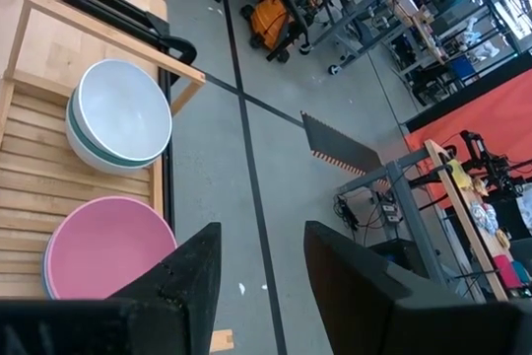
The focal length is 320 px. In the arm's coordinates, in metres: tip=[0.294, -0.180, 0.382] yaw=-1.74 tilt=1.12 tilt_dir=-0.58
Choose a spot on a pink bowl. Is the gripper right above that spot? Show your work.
Pink bowl: pixel (112, 240)
Going straight down, the gripper lands at: (23, 347)
Error right in the picture ≈ 0.045 m
Error up in the picture ≈ 0.116 m
Picture right, in the arm's axes = (cos(yaw), sin(yaw)) = (cos(-1.74), sin(-1.74)) = (-0.168, -0.986)
Picture up, in the arm's axes = (-sin(yaw), cos(yaw)) = (0.986, -0.168)
Move = error right × picture right + error up × picture up = 0.045 × (-0.168, -0.986) + 0.116 × (0.986, -0.168) = (0.107, -0.064) m
Target = tip + move = (0.294, -0.180) + (0.107, -0.064) = (0.401, -0.244) m
Distance to move = √(0.107² + (-0.064)²) = 0.125 m
Lined up (within 0.02 m)? 0.125 ≥ 0.02, so no
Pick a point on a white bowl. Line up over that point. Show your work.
White bowl: pixel (121, 108)
Going straight down, the gripper lands at: (23, 347)
Error right in the picture ≈ 0.007 m
Error up in the picture ≈ 0.308 m
Picture right, in the arm's axes = (cos(yaw), sin(yaw)) = (cos(-1.74), sin(-1.74)) = (-0.168, -0.986)
Picture up, in the arm's axes = (-sin(yaw), cos(yaw)) = (0.986, -0.168)
Move = error right × picture right + error up × picture up = 0.007 × (-0.168, -0.986) + 0.308 × (0.986, -0.168) = (0.303, -0.059) m
Target = tip + move = (0.294, -0.180) + (0.303, -0.059) = (0.597, -0.239) m
Distance to move = √(0.303² + (-0.059)²) = 0.309 m
Lined up before moving (within 0.02 m)? 0.309 ≥ 0.02, so no
